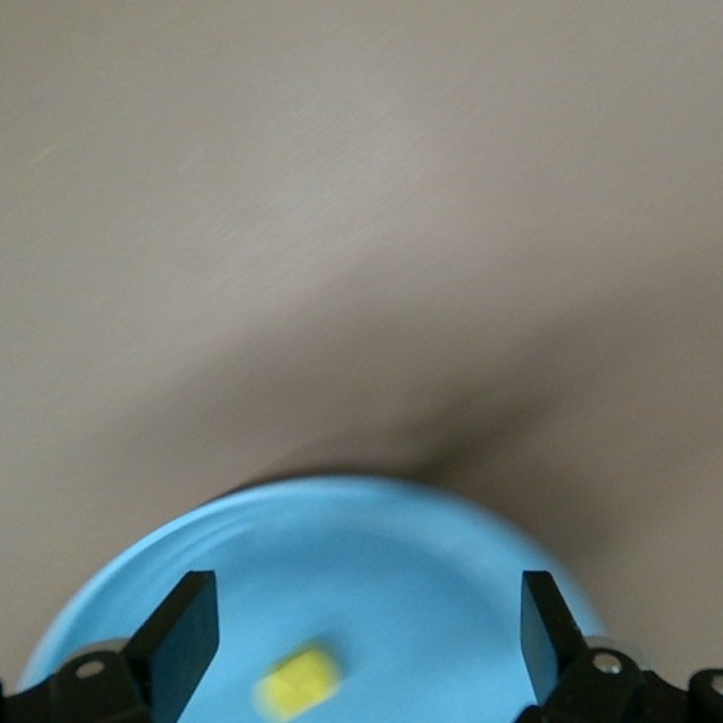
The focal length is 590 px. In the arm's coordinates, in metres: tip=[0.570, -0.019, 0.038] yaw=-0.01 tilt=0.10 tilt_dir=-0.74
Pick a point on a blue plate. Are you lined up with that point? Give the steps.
Blue plate: at (390, 571)
Spot straight below the gripper: (368, 531)
Offset right in the image: about 0.007 m
Offset up in the image: about -0.016 m
Image right, in the arm's axes = (cos(yaw), sin(yaw)) = (cos(-0.01), sin(-0.01)) = (1.000, -0.010)
Image up, in the arm's axes = (-sin(yaw), cos(yaw)) = (0.010, 1.000)
Move = offset right * image right + offset up * image up = 0.007 * (1.000, -0.010) + (-0.016) * (0.010, 1.000) = (0.007, -0.016) m
Target = tip + move = (0.570, -0.019) + (0.007, -0.016) = (0.577, -0.035) m
Length of the move = sqrt(0.007^2 + (-0.016)^2) = 0.017 m
Lined up (within 0.02 m)? 0.017 < 0.02, so yes
